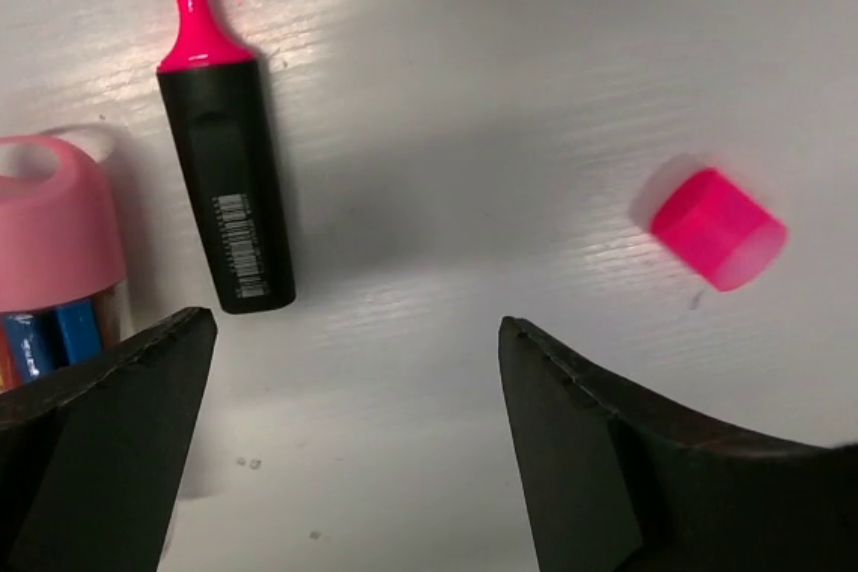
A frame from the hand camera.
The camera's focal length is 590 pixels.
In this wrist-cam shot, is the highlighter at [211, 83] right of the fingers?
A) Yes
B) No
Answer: B
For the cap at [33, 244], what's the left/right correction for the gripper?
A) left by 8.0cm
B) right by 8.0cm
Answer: A
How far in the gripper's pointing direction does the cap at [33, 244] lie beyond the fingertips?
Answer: 1.4cm.
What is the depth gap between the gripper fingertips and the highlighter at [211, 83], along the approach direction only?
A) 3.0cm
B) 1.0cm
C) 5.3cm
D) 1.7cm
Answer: C
